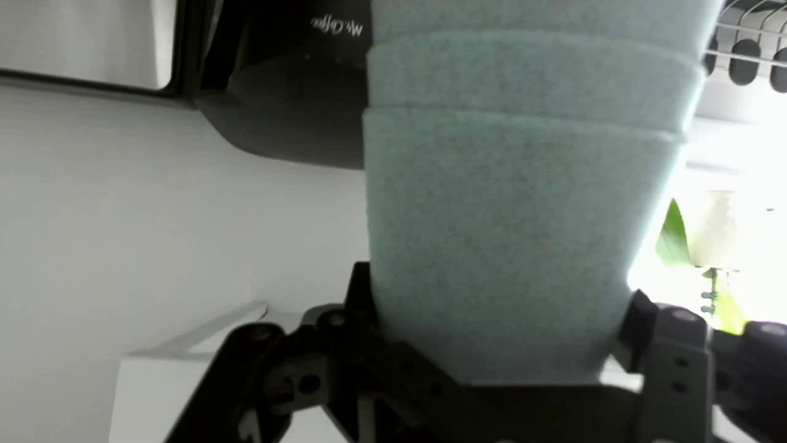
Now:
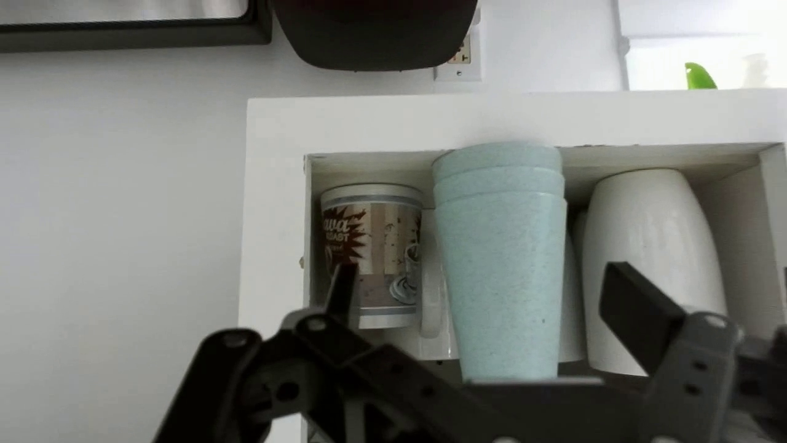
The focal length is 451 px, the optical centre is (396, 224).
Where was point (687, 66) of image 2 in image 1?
hidden
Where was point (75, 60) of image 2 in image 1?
out of view
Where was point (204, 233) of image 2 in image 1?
[88, 325]
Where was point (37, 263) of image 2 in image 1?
out of view
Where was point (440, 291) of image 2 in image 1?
out of view
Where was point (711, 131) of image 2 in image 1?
out of view
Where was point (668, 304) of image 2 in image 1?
on the gripper
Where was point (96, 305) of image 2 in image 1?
out of view
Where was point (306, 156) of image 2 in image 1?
out of view
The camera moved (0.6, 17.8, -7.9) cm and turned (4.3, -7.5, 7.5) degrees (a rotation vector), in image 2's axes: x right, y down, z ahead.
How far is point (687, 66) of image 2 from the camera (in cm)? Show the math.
Same point in image 1: hidden, so can't triangulate
Estimated depth ≈ 63.9 cm
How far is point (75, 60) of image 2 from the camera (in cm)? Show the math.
Same point in image 1: out of view, so can't triangulate
Estimated depth ≈ 62.0 cm
